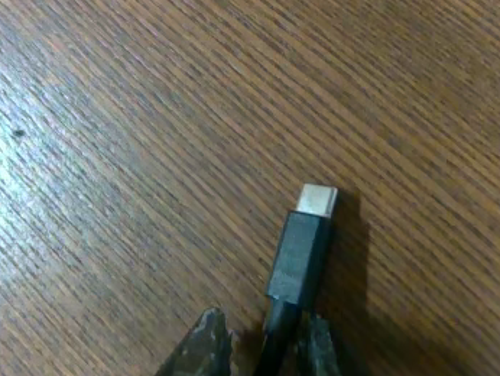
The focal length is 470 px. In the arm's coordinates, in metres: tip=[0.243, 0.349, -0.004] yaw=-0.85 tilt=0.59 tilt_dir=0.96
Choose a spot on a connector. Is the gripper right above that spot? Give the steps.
Connector: at (302, 256)
Spot straight below the gripper: (268, 333)
Error right in the picture ≈ 0.007 m
Error up in the picture ≈ 0.016 m
Picture right, in the arm's axes = (cos(yaw), sin(yaw)) = (cos(-0.85), sin(-0.85)) = (0.660, -0.751)
Picture up, in the arm's axes = (-sin(yaw), cos(yaw)) = (0.751, 0.660)
Move = error right × picture right + error up × picture up = 0.007 × (0.660, -0.751) + 0.016 × (0.751, 0.660) = (0.017, 0.005) m
New position = tip + move = (0.243, 0.349) + (0.017, 0.005) = (0.260, 0.354) m
Distance to move = √(0.017² + 0.005²) = 0.018 m
Lined up (within 0.02 m)? 0.018 < 0.02, so yes
